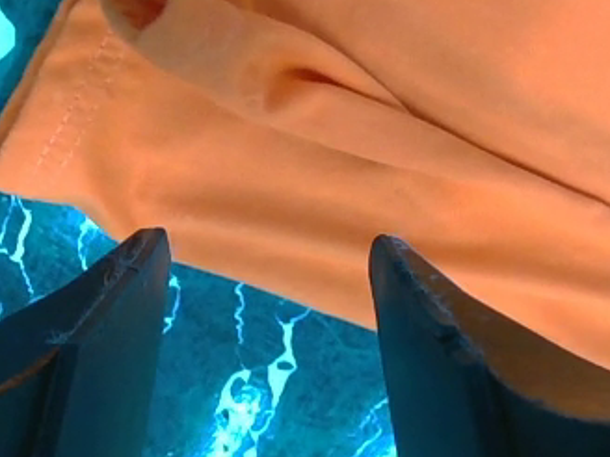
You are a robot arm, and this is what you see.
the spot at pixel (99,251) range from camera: 228 millimeters
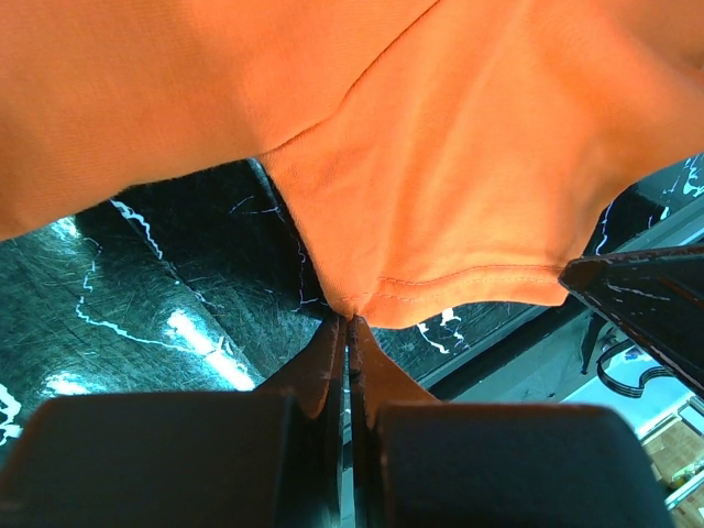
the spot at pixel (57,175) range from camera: 80 millimeters
